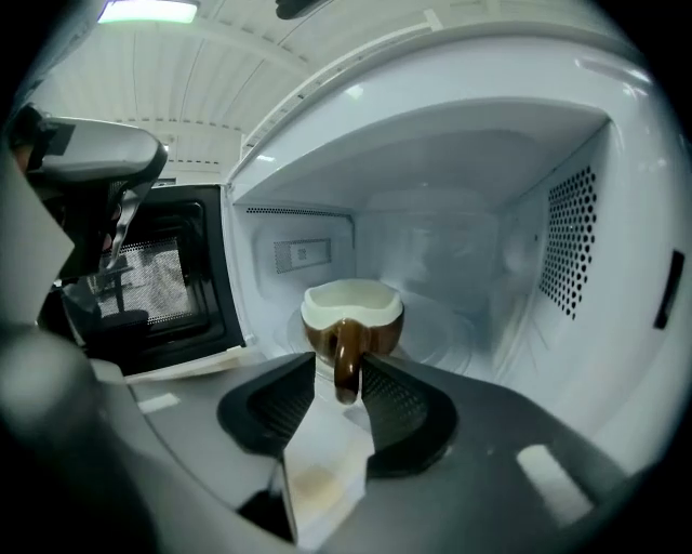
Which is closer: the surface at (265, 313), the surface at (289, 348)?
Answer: The surface at (289, 348).
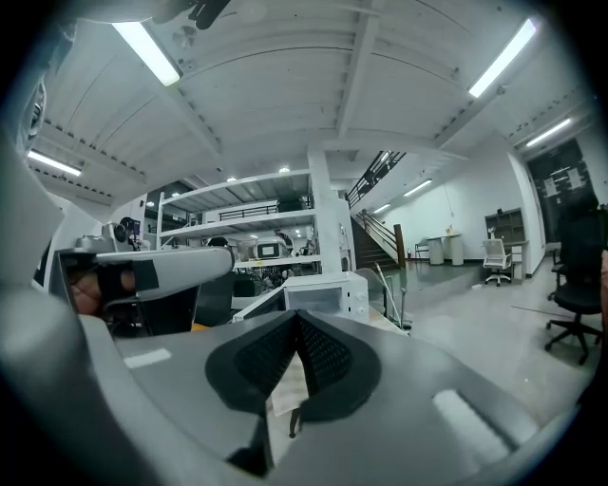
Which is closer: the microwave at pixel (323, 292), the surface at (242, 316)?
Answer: The surface at (242, 316).
